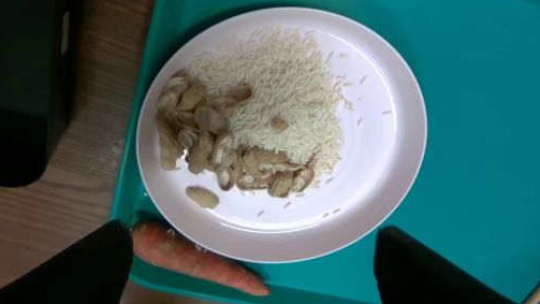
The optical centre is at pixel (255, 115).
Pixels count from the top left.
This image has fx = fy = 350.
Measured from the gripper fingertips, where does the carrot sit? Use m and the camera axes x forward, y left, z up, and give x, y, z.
(0.163, 0.067, -0.065)
